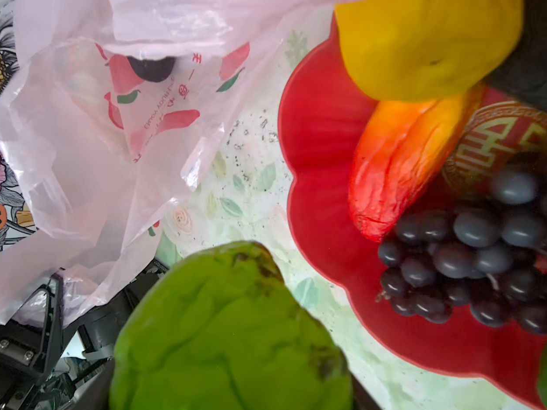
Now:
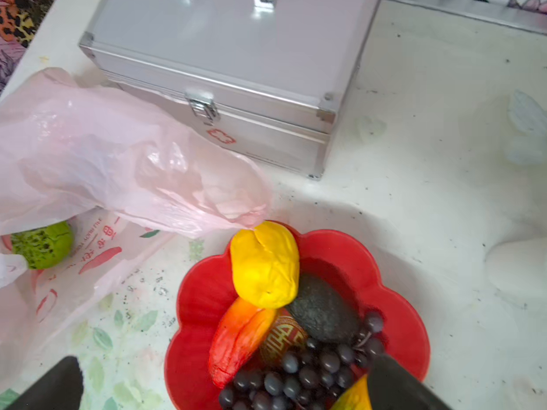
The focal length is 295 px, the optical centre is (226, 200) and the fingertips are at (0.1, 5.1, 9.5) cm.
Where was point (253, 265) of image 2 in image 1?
[379, 13]
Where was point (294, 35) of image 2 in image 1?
out of view
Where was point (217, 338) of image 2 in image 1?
[354, 178]
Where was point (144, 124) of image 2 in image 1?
out of view
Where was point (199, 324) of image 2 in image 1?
[324, 164]
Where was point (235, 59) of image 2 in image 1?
out of view
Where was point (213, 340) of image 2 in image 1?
[351, 181]
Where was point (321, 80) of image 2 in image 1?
out of view
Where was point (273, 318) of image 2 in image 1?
[460, 116]
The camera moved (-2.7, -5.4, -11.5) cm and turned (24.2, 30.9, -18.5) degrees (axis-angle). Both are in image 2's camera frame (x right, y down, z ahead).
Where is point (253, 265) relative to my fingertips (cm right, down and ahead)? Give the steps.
Same point in image 1: (379, 13)
Lens distortion: small, but non-square pixels can throw off triangulation
Depth ~ 26.4 cm
Right of the camera ~ 2.4 cm
Down from the camera ~ 5.4 cm
From the fingertips = (right, down, depth) - fingertips = (2.4, 5.4, 26.4) - (0.1, 5.1, 9.5) = (2.3, 0.3, 16.9) cm
Between the fingers? no
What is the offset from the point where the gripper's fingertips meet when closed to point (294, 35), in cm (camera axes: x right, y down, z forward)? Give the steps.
Same point in image 1: out of view, so can't triangulate
Depth ~ 23.2 cm
Right of the camera ~ 5.4 cm
Down from the camera ~ -12.1 cm
From the fingertips = (right, down, depth) - fingertips = (5.4, -12.1, 23.2) - (0.1, 5.1, 9.5) = (5.3, -17.2, 13.7) cm
Between the fingers? no
